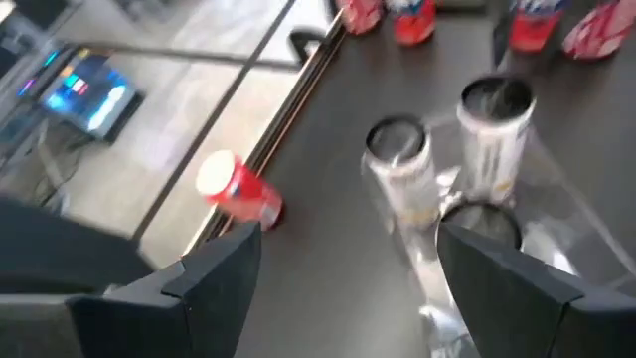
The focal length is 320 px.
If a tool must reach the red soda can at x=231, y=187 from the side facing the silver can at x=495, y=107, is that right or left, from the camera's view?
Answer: right
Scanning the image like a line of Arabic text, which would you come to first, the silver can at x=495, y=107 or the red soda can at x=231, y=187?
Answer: the silver can
